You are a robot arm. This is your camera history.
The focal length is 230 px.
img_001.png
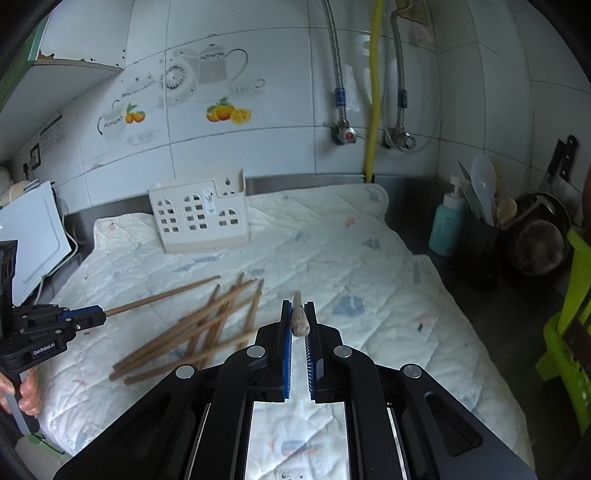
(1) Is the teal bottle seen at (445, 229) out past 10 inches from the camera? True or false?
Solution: true
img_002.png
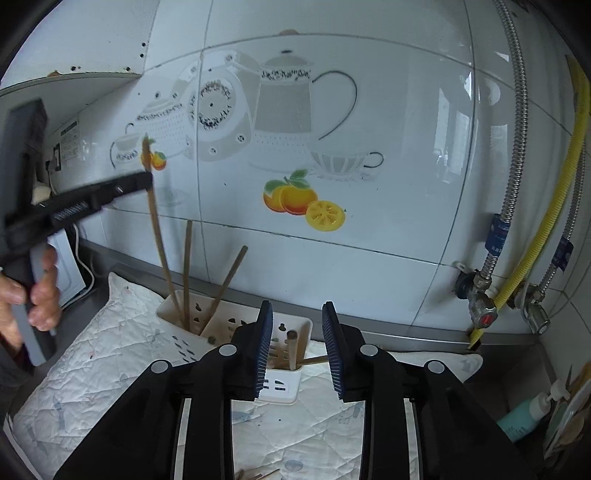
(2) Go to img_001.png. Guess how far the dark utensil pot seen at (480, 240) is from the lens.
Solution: Looks like 11.1 inches.
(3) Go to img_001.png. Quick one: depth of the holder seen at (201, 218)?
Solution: About 15.7 inches.
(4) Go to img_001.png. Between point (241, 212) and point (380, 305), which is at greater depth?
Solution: The more distant is point (241, 212).
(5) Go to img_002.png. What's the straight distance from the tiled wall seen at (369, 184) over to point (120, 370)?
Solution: It comes to 19.1 inches.
